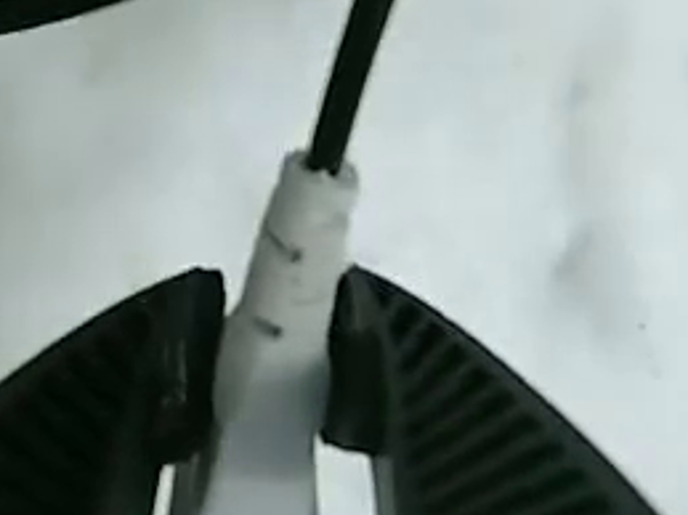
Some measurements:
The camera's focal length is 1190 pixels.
(1) What's the distance to the small white two-prong plug @ (x=256, y=418) from the camera position? A rough figure will do. Reply in plain English.
Solution: Around 13 centimeters.
(2) What's the distance to the spot at (x=54, y=434) from the camera position? A rough figure will do. Reply in plain English.
Solution: Around 11 centimeters.
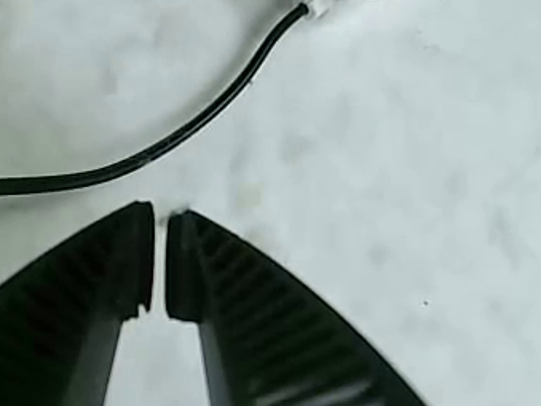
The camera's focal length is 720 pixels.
(3) What's the distance to the spot at (x=474, y=291) from the camera position? A rough figure will do. Reply in plain English.
Solution: Around 22 centimeters.
(4) What's the distance to the spot at (x=96, y=133) from the camera position? A rough figure will do. Reply in plain English.
Solution: Around 21 centimeters.
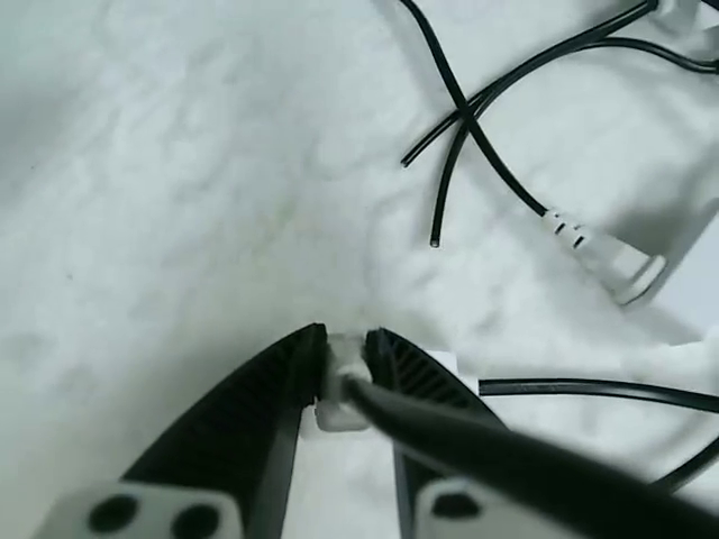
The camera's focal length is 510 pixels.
(5) What's the distance to the white plug @ (x=338, y=364) from the camera position? A rough figure will do. Reply in plain English.
Solution: Around 13 centimeters.
(6) What's the distance to the spot at (x=123, y=149) from the camera position? A rough figure will do. Reply in plain English.
Solution: Around 20 centimeters.
